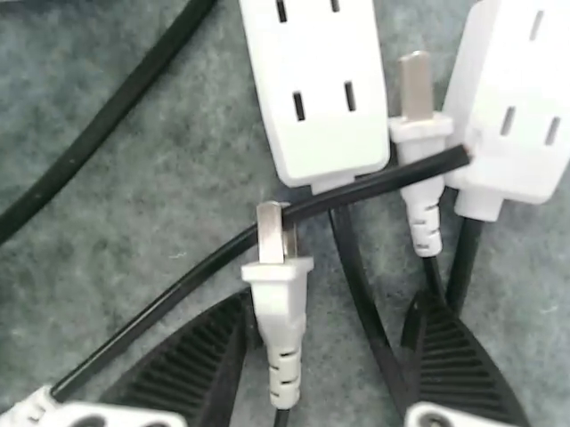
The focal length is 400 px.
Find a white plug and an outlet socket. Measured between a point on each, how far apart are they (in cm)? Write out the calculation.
White plug: at (279, 285), depth ~ 10.6 cm
Outlet socket: at (312, 88), depth ~ 9.3 cm
Difference across the image ~ 4.9 cm
Depth difference = 10.6 - 9.3 = 1.3 cm
Total distance = sqrt(difference across the image**2 + depth difference**2) = sqrt(4.9**2 + 1.3**2) = 5.1 cm
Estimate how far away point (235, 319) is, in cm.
10.6
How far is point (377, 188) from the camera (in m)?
0.102
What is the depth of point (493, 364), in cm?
9.3
